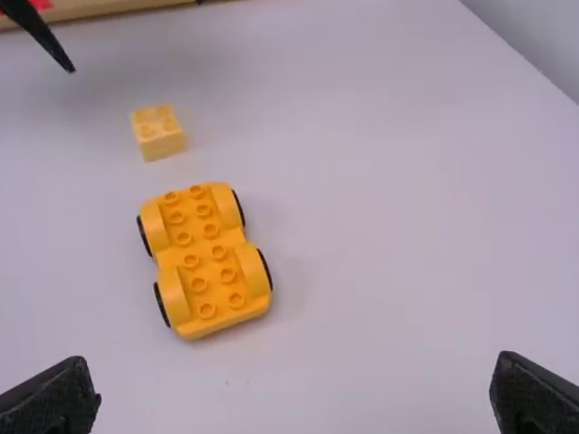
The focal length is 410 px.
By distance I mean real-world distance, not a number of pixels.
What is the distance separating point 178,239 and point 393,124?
0.652 ft

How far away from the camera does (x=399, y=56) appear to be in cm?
39.3

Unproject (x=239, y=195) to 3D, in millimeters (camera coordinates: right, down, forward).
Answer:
(-35, -15, 287)

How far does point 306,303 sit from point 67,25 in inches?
14.50

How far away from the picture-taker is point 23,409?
0.071 m

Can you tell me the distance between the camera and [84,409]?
0.299 feet

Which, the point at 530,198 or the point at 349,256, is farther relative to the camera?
the point at 530,198

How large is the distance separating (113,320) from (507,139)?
0.317m

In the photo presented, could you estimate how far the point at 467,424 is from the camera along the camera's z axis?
205 millimetres

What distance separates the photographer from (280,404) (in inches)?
8.17

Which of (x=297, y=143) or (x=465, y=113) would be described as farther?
(x=465, y=113)

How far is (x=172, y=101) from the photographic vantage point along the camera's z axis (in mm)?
344

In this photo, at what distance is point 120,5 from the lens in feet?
1.354

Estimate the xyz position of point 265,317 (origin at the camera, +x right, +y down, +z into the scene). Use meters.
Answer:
(-0.014, 0.058, 0.235)

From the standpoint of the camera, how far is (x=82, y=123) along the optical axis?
32.6 cm

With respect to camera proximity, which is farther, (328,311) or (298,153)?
(298,153)

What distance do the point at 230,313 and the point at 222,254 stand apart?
35mm
